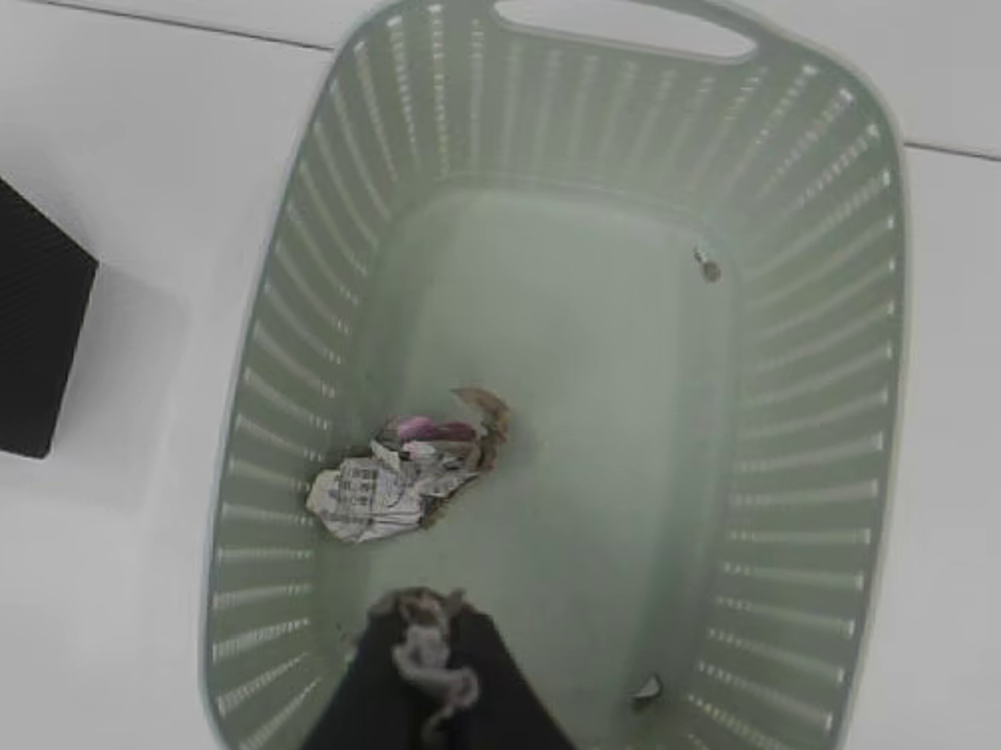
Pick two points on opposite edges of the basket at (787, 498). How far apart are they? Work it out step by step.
Physical span ≈ 15.9 cm
Edge pixels: (243, 341), (889, 478)
Span in pixels = √((889 − 243)² + (478 − 341)²) = 660 px
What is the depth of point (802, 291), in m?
0.289
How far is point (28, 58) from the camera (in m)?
0.349
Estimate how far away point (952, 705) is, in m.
0.312
